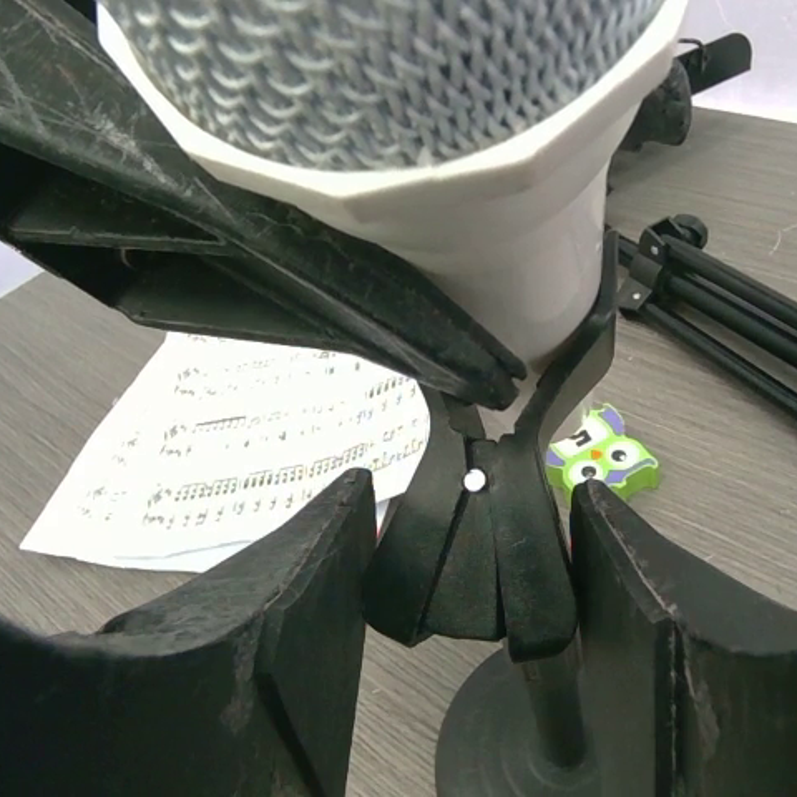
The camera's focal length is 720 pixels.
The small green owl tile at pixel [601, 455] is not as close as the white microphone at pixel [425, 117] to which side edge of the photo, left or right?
Left

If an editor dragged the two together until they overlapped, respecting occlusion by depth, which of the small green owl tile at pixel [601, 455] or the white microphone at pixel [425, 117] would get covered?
The small green owl tile

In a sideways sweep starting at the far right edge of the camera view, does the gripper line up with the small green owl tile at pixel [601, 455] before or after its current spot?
Before

